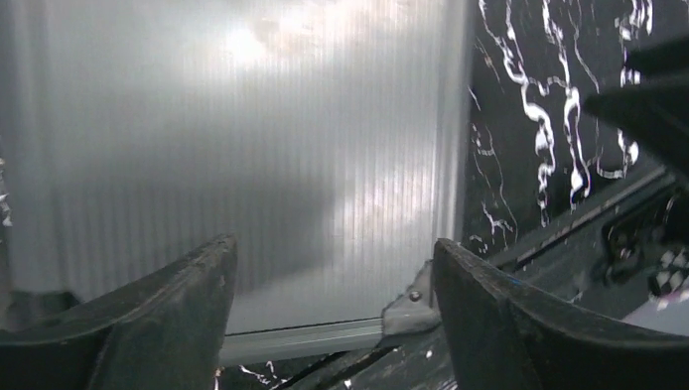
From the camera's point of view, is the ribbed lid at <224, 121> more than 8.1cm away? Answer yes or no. Yes.
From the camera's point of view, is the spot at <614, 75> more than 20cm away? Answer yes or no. Yes.
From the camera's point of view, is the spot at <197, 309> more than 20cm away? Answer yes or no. No.
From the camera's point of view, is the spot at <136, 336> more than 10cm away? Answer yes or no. No.
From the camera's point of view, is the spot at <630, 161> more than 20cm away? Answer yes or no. Yes.
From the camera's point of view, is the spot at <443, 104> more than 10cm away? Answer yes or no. Yes.
